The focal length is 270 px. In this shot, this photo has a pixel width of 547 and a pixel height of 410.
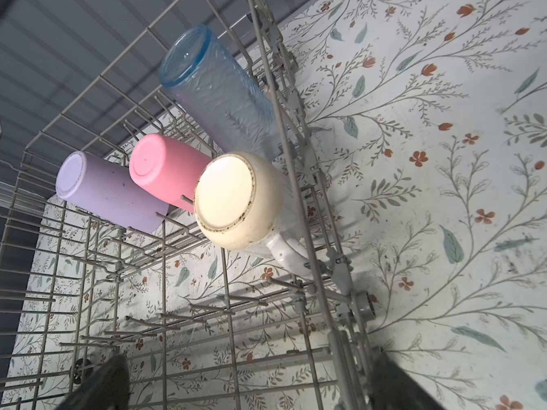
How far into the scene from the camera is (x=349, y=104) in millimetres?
372

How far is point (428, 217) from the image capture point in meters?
0.284

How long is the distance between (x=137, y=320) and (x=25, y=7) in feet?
1.643

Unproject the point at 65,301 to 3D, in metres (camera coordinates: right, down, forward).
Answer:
(-0.448, 0.195, 0.546)

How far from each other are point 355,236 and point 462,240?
0.094 metres

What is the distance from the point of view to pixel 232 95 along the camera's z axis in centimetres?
26.8

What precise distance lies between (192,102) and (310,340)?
10.17 inches

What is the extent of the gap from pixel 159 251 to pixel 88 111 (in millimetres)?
381

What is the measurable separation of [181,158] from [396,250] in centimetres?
24.9

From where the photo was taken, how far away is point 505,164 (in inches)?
10.64

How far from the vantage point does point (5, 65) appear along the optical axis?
1.565 ft

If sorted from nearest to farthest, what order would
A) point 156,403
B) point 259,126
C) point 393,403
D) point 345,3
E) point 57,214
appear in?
point 393,403 < point 259,126 < point 156,403 < point 345,3 < point 57,214

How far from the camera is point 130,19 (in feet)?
1.526

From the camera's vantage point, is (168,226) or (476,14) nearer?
(476,14)

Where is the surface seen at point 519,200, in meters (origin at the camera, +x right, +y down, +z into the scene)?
(0.210, -0.003, 0.256)

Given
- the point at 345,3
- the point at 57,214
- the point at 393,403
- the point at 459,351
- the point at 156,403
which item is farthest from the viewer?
the point at 57,214

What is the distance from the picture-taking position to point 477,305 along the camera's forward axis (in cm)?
24.4

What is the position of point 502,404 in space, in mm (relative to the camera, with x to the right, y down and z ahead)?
(170, 141, 218)

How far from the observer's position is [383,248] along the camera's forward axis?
0.293 m

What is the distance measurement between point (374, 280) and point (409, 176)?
0.110m

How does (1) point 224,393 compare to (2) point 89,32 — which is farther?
(2) point 89,32

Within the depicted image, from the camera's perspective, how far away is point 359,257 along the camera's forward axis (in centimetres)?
30.0
